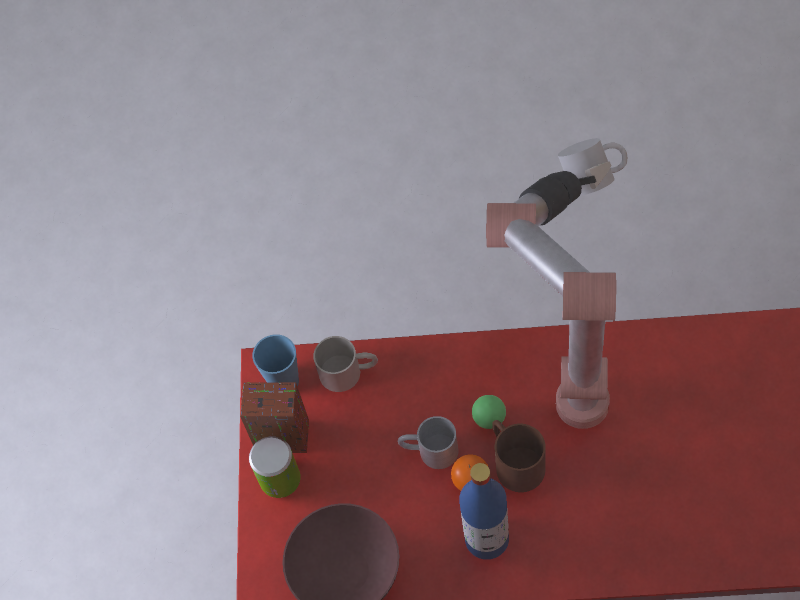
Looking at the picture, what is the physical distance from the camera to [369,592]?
2.434 metres

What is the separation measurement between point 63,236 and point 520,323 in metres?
1.244

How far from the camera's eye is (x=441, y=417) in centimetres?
250.6

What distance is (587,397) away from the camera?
8.080ft

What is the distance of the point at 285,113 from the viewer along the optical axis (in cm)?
396.2

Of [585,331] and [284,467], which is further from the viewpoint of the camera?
[284,467]

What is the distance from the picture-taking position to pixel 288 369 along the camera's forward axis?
254.3 cm

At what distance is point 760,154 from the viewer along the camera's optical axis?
3.762 meters

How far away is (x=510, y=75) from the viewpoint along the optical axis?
3958 mm

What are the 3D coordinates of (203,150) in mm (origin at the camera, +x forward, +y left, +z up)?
(3926, 537, 409)

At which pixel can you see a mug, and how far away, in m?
(519, 456), 2.536 m

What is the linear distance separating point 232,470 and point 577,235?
106.1 centimetres

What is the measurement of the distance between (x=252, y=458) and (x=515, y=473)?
0.450 meters

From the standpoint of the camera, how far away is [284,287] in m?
3.693

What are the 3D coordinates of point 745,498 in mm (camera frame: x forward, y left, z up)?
(2466, -593, -341)

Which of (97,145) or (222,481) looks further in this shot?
(97,145)

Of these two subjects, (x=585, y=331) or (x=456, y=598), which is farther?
(x=456, y=598)

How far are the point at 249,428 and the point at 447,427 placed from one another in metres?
0.347
